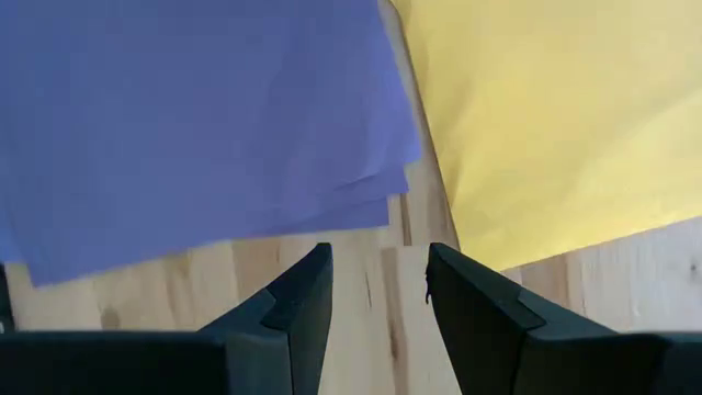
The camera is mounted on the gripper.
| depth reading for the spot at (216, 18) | 21.2 centimetres. |
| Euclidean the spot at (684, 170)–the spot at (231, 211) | 28.6 centimetres. |
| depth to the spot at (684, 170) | 22.3 centimetres. |
